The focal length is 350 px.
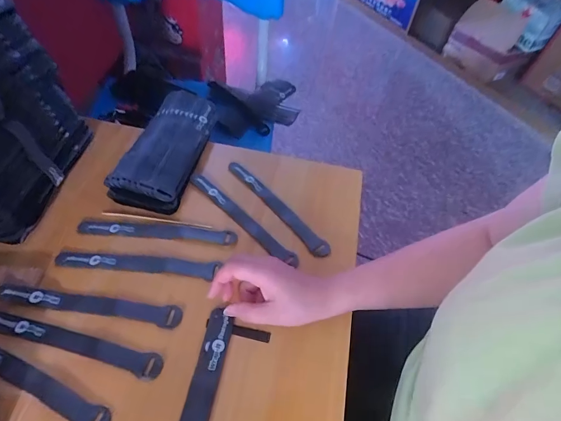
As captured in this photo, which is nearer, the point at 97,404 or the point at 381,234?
the point at 97,404

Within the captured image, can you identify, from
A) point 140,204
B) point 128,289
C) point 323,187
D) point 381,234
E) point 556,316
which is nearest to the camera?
point 556,316

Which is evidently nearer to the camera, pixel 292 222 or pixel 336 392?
pixel 336 392

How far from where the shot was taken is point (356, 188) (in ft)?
1.956

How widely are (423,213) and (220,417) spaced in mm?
1158

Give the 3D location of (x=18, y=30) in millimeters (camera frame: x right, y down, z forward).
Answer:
(-329, -226, 434)

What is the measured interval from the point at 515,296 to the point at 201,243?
0.332 m

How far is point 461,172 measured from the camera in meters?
1.742

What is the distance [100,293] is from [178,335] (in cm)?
10.9

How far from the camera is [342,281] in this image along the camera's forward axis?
37.5 cm

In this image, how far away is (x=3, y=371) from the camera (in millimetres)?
345

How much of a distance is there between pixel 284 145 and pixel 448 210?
0.689 meters

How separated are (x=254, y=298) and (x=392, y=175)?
107.5 centimetres

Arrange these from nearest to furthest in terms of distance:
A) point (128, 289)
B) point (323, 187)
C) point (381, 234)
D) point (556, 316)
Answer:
1. point (556, 316)
2. point (128, 289)
3. point (323, 187)
4. point (381, 234)

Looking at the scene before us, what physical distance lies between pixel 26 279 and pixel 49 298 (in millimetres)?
44

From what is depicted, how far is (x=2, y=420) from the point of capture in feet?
1.054

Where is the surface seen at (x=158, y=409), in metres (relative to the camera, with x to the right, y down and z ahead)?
(-0.117, 0.190, 0.331)

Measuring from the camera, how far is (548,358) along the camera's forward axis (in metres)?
0.195

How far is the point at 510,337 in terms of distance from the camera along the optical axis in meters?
0.209

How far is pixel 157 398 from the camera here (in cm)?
33.6

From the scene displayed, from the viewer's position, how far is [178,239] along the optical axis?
44.0 centimetres

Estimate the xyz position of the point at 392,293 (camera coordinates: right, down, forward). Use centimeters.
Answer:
(12.2, 9.0, 37.6)

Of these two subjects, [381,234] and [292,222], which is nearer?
[292,222]
